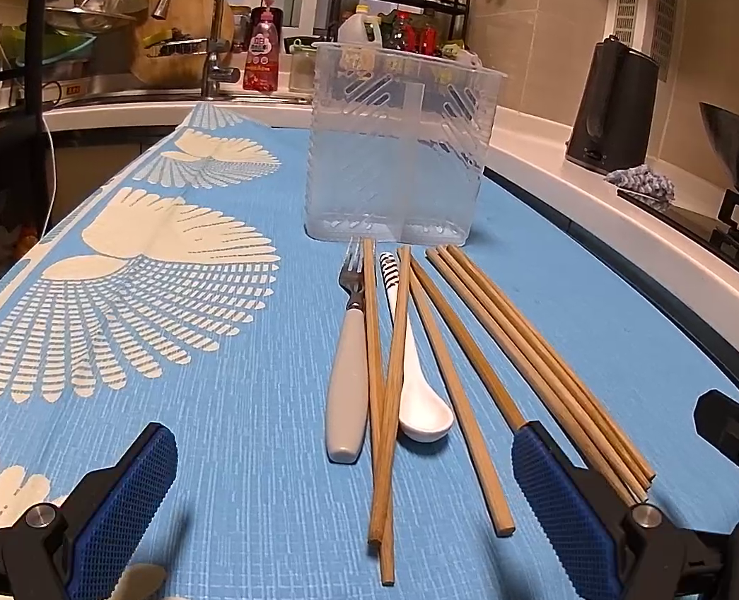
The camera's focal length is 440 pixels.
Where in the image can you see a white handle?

(350, 381)

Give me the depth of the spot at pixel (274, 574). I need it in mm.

Roughly 111 mm from the viewpoint.

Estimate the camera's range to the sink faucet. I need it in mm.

The camera is 954 mm from the sink faucet.

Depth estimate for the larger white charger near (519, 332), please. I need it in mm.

This image doesn't seem to have a larger white charger in it.

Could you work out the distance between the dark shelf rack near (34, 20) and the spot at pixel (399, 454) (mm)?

Approximately 902 mm.

